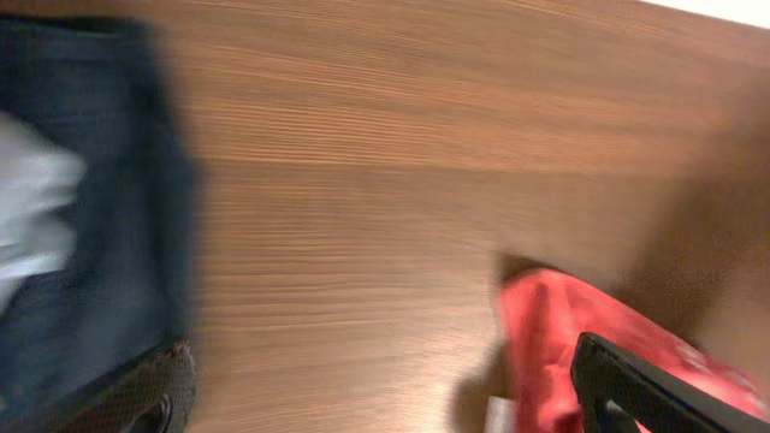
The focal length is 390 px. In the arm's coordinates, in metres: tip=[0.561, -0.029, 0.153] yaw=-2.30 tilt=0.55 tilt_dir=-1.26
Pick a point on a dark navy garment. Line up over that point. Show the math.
Dark navy garment: at (92, 312)
Where the gripper would land: (310, 271)
Error right in the picture: about -0.103 m
Error up in the picture: about -0.010 m
Picture right, in the arm's axes = (cos(yaw), sin(yaw)) = (cos(-2.30), sin(-2.30)) = (-0.666, -0.746)
Picture up, in the arm's axes = (-sin(yaw), cos(yaw)) = (0.746, -0.666)
Move = error right * picture right + error up * picture up = -0.103 * (-0.666, -0.746) + (-0.010) * (0.746, -0.666) = (0.061, 0.083) m
Goal = tip + move = (0.561, -0.029) + (0.061, 0.083) = (0.622, 0.054) m
Length of the move = sqrt(0.061^2 + 0.083^2) = 0.103 m
Lined up before the move (within 0.02 m)? 0.103 >= 0.02, so no
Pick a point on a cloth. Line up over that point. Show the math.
Cloth: at (555, 308)
Where the gripper would land: (310, 271)
Error right in the picture: about 0.176 m
Error up in the picture: about -0.030 m
Picture right, in the arm's axes = (cos(yaw), sin(yaw)) = (cos(-2.30), sin(-2.30)) = (-0.666, -0.746)
Picture up, in the arm's axes = (-sin(yaw), cos(yaw)) = (0.746, -0.666)
Move = error right * picture right + error up * picture up = 0.176 * (-0.666, -0.746) + (-0.030) * (0.746, -0.666) = (-0.140, -0.111) m
Goal = tip + move = (0.561, -0.029) + (-0.140, -0.111) = (0.421, -0.140) m
Length of the move = sqrt((-0.140)^2 + (-0.111)^2) = 0.179 m
Lined up before the move (within 0.02 m)? 0.179 >= 0.02, so no
